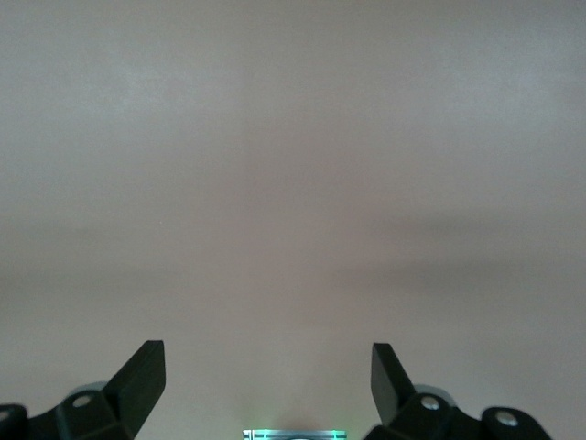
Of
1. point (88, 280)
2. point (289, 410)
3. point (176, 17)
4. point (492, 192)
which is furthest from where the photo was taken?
point (289, 410)

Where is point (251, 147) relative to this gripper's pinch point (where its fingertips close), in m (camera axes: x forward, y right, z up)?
(0.385, -0.057, 0.175)

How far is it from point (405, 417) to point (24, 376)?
2.613 ft

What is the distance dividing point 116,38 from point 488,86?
1.817 ft

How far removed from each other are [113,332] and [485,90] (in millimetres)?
732

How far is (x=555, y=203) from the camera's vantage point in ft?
1.854

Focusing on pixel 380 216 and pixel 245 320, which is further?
pixel 245 320

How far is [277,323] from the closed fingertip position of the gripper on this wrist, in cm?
47.0

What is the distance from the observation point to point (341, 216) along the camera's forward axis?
0.573m

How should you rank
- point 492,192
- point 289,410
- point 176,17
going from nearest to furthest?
point 176,17 → point 492,192 → point 289,410

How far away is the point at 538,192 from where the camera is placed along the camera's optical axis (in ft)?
1.842

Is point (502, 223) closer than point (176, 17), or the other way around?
point (176, 17)

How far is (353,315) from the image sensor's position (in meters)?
0.614

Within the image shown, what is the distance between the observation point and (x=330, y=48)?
1.688 ft

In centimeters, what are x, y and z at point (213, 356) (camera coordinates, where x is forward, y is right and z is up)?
(63.5, -14.7, -24.2)

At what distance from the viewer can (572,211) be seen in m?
0.568

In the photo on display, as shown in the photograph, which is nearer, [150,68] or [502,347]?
[150,68]

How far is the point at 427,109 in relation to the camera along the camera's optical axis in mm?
534

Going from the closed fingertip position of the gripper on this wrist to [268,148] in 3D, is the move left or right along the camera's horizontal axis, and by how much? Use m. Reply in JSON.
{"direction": "left", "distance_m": 0.030}

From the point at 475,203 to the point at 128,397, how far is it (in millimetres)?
573

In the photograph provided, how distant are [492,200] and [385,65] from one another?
271mm

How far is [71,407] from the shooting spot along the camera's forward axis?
10.3 cm

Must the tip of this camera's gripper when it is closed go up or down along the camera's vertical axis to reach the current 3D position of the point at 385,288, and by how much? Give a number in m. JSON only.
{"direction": "down", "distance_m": 0.054}

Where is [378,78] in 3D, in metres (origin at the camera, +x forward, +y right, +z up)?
(0.523, 0.124, 0.212)

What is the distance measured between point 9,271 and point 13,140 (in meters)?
0.223

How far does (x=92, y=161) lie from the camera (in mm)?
555

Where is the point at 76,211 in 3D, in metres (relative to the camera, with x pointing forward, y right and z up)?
(0.574, -0.358, 0.017)
